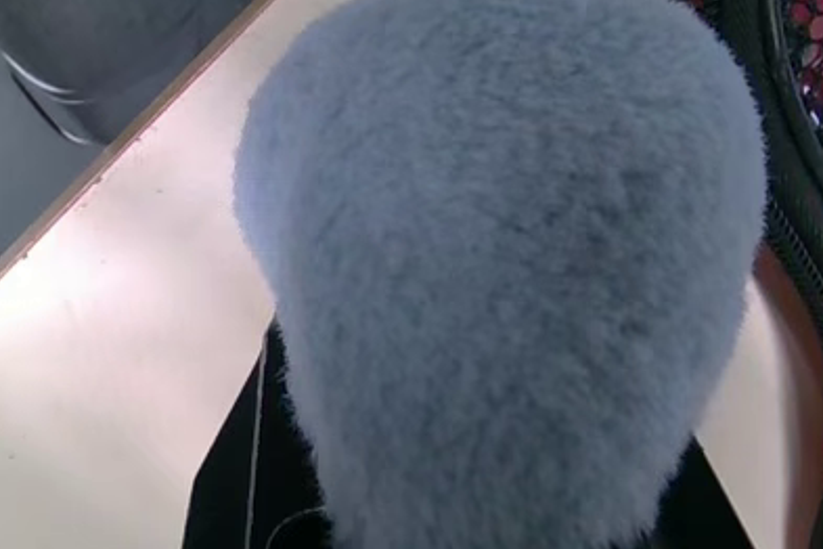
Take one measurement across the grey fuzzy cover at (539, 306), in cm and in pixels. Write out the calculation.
Physical size ≈ 3.6 cm
Opposite edges: (289, 364), (752, 257)
Size in the image = √((752 - 289)² + (364 - 257)²) = 475 px
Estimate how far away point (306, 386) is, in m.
0.06
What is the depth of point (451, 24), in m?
0.06
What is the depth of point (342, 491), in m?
0.06
